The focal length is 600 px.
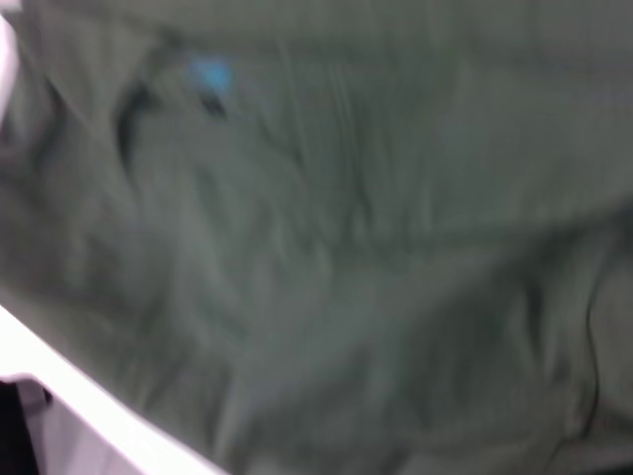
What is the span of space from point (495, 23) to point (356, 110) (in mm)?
74

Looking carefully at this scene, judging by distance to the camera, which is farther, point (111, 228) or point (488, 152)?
point (111, 228)

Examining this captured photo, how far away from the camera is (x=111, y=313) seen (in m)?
0.403

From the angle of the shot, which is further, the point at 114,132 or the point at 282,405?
the point at 114,132

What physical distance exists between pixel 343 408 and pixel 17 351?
12.99 inches

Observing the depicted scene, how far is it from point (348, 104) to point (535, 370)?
15.0 centimetres

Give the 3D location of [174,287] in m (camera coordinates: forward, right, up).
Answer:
(0.366, -0.090, -0.029)

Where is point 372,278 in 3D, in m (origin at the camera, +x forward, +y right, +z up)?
(0.286, 0.024, -0.018)

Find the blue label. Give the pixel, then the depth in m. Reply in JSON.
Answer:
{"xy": [210, 74], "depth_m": 0.355}

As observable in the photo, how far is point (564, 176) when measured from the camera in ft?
0.776

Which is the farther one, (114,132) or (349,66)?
(114,132)

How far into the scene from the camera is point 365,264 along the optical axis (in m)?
0.289

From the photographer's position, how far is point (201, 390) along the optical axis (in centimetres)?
34.4

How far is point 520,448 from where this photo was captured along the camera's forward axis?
0.246 metres

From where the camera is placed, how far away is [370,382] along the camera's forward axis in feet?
0.924

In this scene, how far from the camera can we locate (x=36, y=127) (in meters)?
0.462

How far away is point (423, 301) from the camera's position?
0.268 metres

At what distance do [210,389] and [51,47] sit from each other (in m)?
0.292
